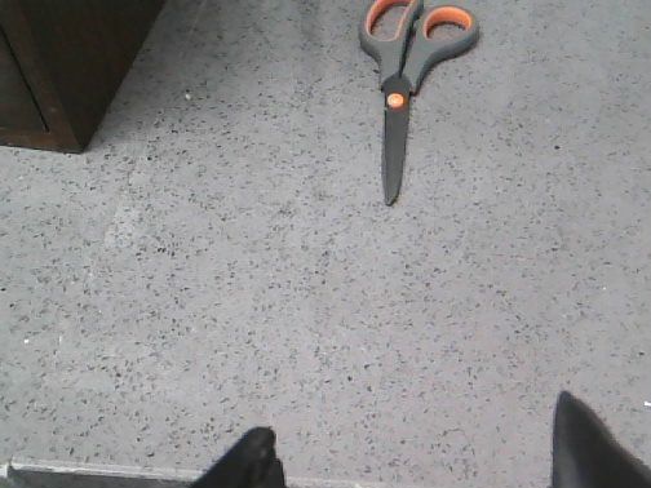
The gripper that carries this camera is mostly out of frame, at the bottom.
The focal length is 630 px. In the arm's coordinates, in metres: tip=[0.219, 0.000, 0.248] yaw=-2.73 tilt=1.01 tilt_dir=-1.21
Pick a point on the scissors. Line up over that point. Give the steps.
Scissors: at (406, 57)
Spot straight below the gripper: below the picture
Error right in the picture ≈ 0.006 m
Error up in the picture ≈ 0.333 m
Picture right, in the arm's axes = (cos(yaw), sin(yaw)) = (cos(-2.73), sin(-2.73)) = (-0.916, -0.400)
Picture up, in the arm's axes = (-sin(yaw), cos(yaw)) = (0.400, -0.916)
Move = error right × picture right + error up × picture up = 0.006 × (-0.916, -0.400) + 0.333 × (0.400, -0.916) = (0.128, -0.307) m
Goal = tip + move = (0.219, 0.000) + (0.128, -0.307) = (0.347, -0.307) m
Length of the move = √(0.128² + (-0.307)²) = 0.333 m
Lined up before moving (within 0.02 m)? 0.333 ≥ 0.02, so no
